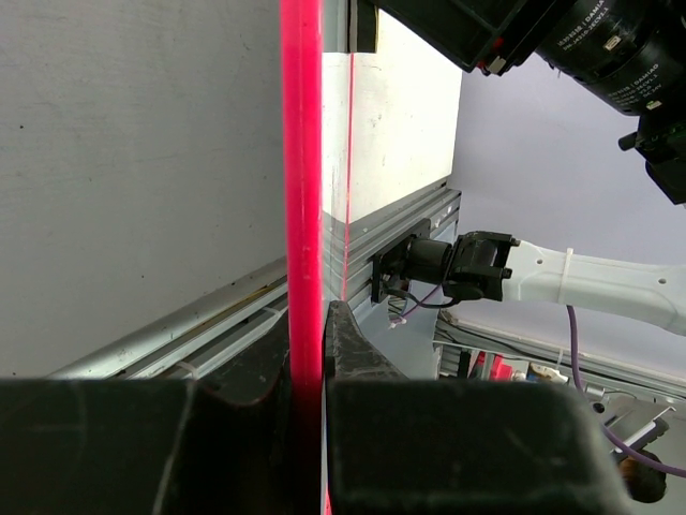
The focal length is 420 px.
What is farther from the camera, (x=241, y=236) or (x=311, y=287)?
(x=241, y=236)

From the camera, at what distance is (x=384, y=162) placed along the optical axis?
19.42 inches

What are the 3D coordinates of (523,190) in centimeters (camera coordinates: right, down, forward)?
(34.7, -13.1, 77.1)

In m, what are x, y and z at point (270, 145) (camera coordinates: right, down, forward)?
(-0.047, -0.086, 0.310)

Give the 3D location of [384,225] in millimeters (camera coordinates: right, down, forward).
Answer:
(62, -45, 533)

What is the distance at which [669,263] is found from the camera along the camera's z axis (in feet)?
2.31

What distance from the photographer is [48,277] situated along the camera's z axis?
19.1cm

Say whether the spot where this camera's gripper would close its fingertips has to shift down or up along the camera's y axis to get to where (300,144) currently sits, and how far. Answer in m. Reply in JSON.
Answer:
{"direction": "up", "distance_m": 0.036}

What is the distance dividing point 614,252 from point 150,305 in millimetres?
776

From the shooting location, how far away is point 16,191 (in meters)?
0.17

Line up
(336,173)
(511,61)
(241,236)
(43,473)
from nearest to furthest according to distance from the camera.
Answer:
(43,473), (511,61), (241,236), (336,173)

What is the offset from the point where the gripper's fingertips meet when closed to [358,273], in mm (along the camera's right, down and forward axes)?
(33, -3, 346)

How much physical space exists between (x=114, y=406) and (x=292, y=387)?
0.170ft

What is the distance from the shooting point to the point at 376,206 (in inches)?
19.82

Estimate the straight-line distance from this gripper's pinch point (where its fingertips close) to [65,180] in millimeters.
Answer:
135

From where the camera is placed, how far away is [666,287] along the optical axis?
0.43m

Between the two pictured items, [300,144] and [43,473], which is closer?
[43,473]

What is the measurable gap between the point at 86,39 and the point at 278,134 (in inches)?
5.80

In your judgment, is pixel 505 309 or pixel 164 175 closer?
pixel 164 175

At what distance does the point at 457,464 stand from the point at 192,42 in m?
0.26

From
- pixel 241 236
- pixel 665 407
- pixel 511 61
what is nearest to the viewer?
pixel 511 61

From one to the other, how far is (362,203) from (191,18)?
0.27m

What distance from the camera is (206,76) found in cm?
24.5

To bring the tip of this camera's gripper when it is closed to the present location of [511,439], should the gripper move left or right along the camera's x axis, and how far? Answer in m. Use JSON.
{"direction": "right", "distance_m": 0.018}

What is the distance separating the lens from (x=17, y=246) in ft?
0.58

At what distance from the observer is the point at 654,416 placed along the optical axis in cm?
80.0

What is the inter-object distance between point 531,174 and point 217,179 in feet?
2.15
